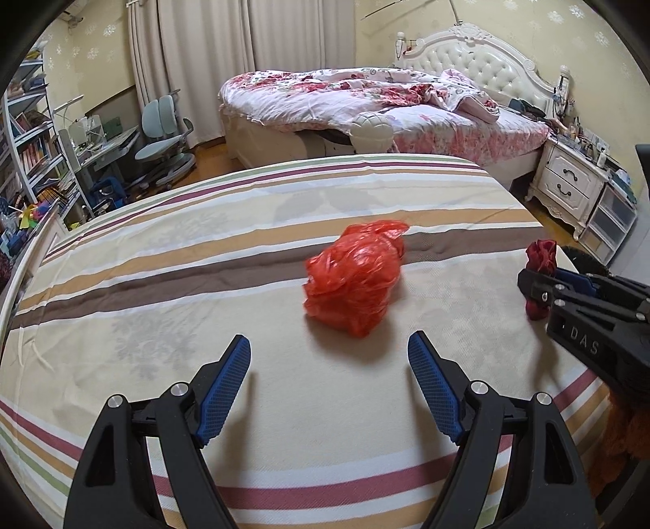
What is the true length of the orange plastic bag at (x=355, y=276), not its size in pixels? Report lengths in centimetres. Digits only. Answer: 6.4
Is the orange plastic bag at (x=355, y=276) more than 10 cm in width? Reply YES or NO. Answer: NO
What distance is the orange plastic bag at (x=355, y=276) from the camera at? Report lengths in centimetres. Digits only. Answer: 11.2
